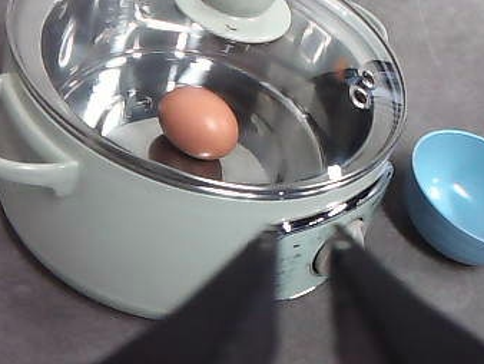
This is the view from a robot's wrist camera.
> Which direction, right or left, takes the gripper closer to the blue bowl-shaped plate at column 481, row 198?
Right
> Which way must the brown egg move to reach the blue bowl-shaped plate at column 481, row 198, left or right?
Right
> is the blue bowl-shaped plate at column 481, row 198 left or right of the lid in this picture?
Right
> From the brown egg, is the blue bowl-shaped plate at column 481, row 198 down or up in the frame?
Down
